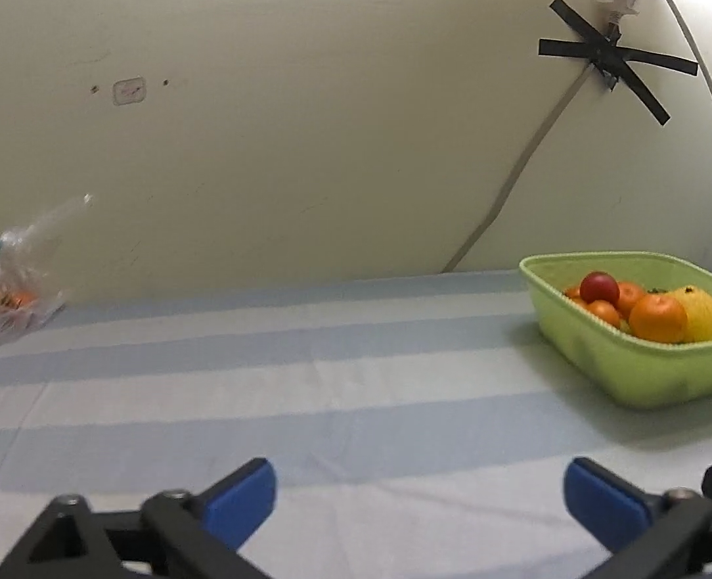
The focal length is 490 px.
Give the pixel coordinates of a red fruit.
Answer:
[600, 287]

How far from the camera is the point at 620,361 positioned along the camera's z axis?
24.7cm

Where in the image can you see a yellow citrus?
[704,317]

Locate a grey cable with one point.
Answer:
(513,175)

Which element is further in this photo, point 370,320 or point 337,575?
point 370,320

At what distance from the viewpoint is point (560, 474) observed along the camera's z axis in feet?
0.71

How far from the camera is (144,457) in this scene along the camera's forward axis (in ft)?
0.80

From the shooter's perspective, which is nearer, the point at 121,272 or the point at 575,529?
the point at 575,529

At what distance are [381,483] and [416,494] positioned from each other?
0.72 inches

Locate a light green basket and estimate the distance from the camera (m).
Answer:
[678, 369], 0.228 m

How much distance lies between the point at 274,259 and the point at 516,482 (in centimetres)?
34.4

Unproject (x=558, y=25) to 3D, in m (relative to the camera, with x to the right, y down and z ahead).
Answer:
(0.199, -0.286, 0.434)

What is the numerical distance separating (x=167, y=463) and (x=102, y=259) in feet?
1.00

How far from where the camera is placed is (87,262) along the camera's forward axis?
46.1 centimetres

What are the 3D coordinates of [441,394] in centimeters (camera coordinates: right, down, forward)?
(5.1, 6.3, 28.9)

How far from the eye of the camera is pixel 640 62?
1.484 ft

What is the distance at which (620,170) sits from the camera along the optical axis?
1.648ft

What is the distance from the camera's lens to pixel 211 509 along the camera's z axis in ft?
0.33

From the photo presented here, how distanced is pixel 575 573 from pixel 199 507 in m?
0.15

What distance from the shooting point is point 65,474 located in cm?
22.7

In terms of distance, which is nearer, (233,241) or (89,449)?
(89,449)
